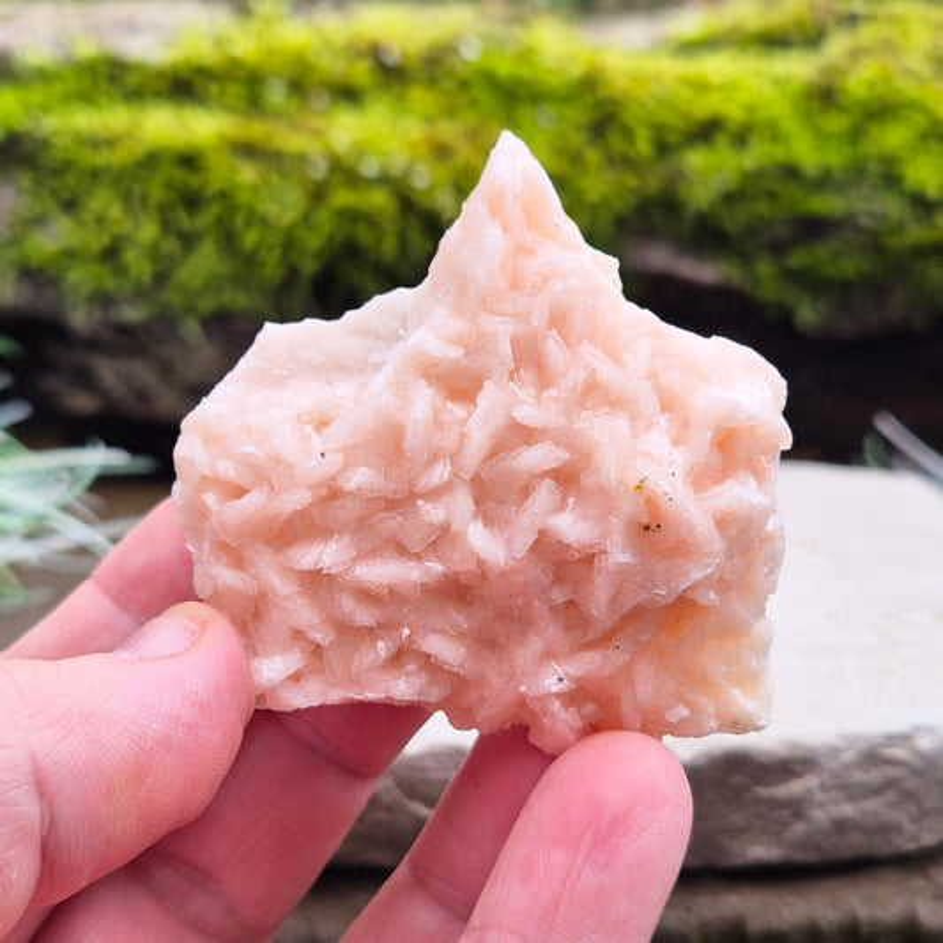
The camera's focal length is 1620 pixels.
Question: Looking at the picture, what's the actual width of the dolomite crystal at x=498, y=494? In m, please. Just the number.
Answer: 0.07

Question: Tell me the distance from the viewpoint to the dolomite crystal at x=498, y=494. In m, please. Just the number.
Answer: 0.18

